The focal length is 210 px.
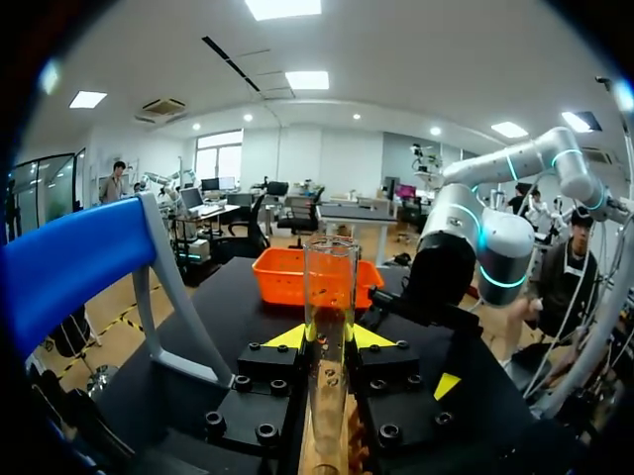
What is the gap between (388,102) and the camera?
3.01 m

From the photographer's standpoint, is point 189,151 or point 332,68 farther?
point 189,151

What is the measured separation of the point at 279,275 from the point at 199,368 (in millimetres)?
250

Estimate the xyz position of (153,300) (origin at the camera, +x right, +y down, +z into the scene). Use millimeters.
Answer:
(-1699, 512, 1481)

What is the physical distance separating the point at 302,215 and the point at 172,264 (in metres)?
2.96

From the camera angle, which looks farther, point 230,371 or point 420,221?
point 420,221

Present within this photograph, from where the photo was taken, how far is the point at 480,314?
5.332ft

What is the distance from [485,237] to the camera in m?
0.27

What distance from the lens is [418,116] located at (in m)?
3.15

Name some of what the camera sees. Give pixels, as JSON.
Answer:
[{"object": "clear test tube", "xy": [329, 287]}]

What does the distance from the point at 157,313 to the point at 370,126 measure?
5.20m

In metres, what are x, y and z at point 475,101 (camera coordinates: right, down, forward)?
(2.264, -2.239, 1.999)

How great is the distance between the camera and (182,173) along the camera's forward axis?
2.31 m

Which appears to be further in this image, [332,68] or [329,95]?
[329,95]

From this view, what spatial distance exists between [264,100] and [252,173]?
207.3 centimetres

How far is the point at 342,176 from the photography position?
15.694 feet

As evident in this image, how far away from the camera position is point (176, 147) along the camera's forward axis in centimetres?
416.7

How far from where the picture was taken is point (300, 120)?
4.20 m
